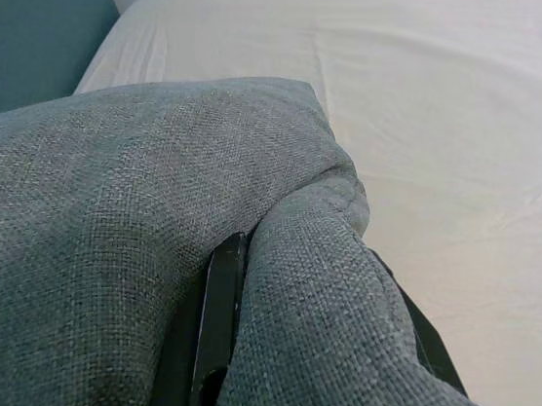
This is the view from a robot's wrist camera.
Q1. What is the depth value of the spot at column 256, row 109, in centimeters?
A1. 13.1 cm, roughly.

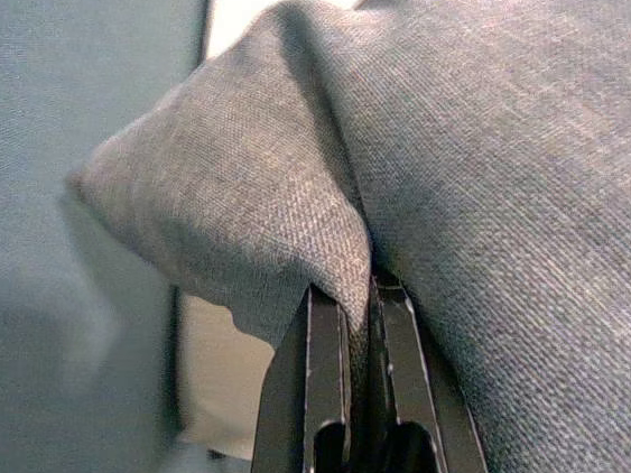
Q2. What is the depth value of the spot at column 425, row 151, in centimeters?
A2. 8.9 cm, roughly.

